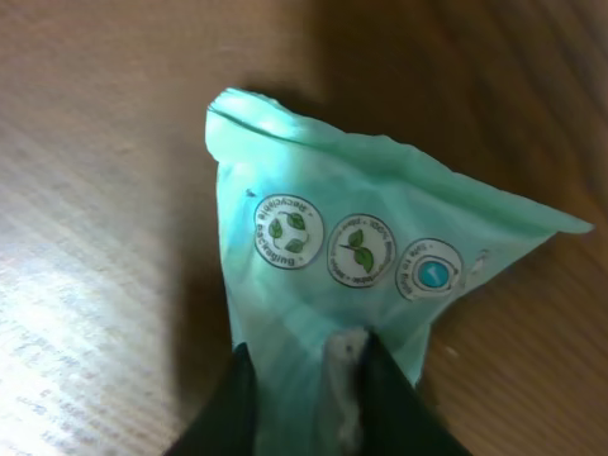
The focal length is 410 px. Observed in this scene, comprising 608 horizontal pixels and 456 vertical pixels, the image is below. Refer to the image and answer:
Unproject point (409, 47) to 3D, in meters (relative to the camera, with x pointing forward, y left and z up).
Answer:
(0.108, -0.028, 0.048)

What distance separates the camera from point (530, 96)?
0.392ft

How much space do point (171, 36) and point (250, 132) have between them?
1.25 inches

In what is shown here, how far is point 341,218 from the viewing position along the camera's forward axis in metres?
0.09

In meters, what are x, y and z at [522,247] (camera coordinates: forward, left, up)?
(0.096, -0.051, -0.005)

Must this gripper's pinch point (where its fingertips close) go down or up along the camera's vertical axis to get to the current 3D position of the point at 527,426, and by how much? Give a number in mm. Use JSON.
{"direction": "down", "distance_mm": 30}

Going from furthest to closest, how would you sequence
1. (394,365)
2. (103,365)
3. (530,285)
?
1. (530,285)
2. (103,365)
3. (394,365)

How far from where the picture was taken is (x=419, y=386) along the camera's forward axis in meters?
0.12

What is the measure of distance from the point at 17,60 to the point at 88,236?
41 millimetres

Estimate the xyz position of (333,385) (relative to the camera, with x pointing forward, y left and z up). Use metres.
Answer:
(0.083, -0.006, -0.032)

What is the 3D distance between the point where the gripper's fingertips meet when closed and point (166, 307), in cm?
3.6

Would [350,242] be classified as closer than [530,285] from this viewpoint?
Yes

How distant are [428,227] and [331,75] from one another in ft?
0.15

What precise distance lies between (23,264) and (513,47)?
139 mm

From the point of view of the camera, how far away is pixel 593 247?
5.19 inches

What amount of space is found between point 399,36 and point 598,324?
0.372 feet

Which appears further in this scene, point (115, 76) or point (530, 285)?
point (530, 285)

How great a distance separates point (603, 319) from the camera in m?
0.14

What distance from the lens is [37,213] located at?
91mm

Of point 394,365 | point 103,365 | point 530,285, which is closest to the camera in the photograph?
point 394,365

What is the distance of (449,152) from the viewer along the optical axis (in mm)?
115

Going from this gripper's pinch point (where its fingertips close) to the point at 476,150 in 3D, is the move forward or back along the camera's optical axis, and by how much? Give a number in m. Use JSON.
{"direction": "forward", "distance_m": 0.022}

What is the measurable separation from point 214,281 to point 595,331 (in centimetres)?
12.5

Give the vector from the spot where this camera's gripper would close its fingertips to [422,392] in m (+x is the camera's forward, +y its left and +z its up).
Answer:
(0.027, -0.036, -0.014)

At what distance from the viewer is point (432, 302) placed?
90mm

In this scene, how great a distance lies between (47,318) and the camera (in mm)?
94

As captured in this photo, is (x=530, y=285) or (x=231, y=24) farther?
(x=530, y=285)
